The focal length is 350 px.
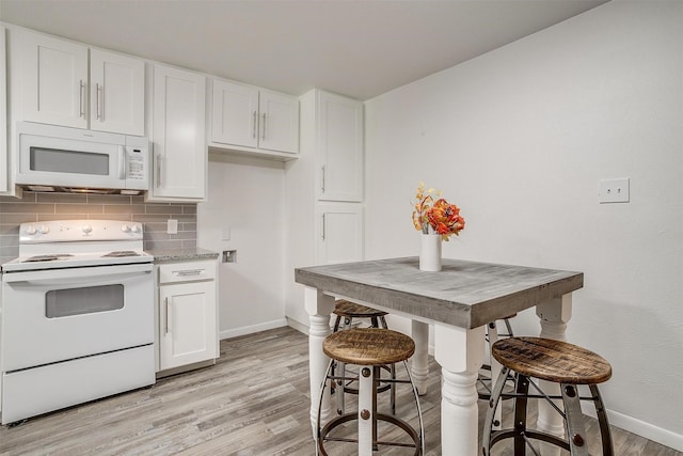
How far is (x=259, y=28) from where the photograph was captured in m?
2.21

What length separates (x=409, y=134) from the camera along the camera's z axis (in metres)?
3.11

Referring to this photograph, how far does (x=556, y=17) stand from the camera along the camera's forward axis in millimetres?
2090

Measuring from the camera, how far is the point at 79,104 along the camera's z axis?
2314 mm

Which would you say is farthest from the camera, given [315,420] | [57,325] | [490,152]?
[490,152]

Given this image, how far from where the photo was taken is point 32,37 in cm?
217

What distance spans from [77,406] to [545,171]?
327 centimetres

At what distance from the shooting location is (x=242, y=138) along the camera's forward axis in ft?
9.97

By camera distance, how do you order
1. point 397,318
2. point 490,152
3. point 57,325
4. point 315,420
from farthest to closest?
point 397,318
point 490,152
point 57,325
point 315,420

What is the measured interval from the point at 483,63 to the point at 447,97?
0.35 meters

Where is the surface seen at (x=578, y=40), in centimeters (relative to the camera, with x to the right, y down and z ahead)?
(141, -112, 207)

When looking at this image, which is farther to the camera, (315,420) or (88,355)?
(88,355)

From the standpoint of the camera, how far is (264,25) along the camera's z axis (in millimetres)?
2178

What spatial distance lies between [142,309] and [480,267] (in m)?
2.16

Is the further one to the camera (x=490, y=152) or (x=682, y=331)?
(x=490, y=152)

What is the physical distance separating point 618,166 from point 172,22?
275 centimetres

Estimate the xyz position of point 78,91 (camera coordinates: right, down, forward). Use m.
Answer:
(-1.75, -0.91, 2.31)

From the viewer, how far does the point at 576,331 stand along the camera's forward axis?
2098 millimetres

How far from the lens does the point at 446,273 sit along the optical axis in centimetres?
169

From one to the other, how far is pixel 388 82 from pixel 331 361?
2.45m

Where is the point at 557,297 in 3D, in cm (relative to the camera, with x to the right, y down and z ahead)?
(94, 30, 152)

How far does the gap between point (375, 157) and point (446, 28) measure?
4.63 feet

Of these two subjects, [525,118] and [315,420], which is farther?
[525,118]
